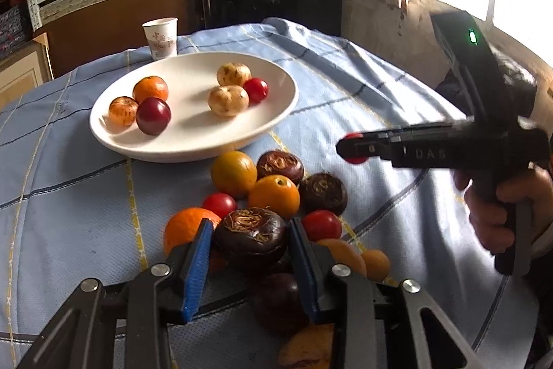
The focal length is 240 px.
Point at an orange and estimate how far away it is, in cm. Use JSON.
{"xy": [276, 193], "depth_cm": 16.3}
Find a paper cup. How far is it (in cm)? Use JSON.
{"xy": [160, 32], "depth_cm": 40.2}
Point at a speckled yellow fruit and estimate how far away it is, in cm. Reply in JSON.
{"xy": [304, 357], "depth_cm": 8.9}
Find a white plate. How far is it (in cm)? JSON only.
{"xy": [195, 135], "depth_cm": 25.1}
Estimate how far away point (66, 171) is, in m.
0.221
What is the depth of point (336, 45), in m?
0.500
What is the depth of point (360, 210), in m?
0.194
